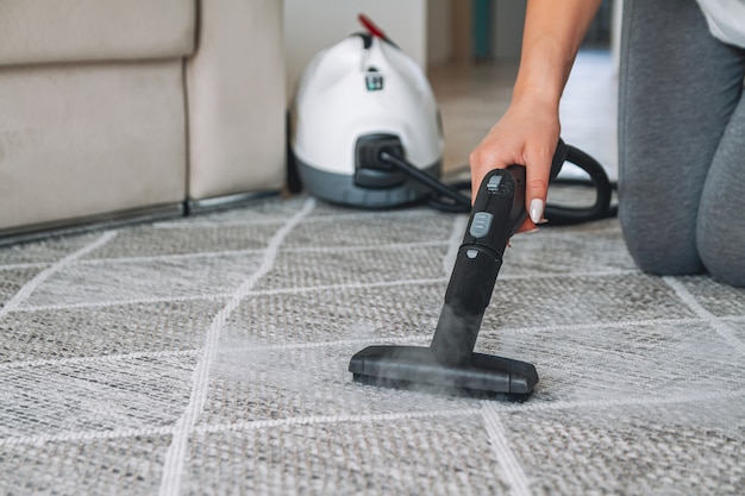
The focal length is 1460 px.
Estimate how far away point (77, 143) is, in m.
2.389
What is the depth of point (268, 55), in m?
2.620
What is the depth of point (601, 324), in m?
1.925
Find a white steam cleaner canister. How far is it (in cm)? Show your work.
Pixel: (363, 123)
Edges: (361, 16), (370, 206)
Apparent size = sqrt((370 - 361)^2 + (206 - 16)^2) = 190 px
Real size: about 34.2 cm
Distance = focal length * real size / apparent size = 1460 * 34.2 / 190 = 262.8 cm
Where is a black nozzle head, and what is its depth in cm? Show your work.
Pixel: (444, 372)
Edges: (351, 363), (537, 382)
Apparent size = sqrt((537 - 351)^2 + (382 - 363)^2) = 187 px
Real size: about 21.5 cm
Distance = focal length * real size / apparent size = 1460 * 21.5 / 187 = 167.9 cm
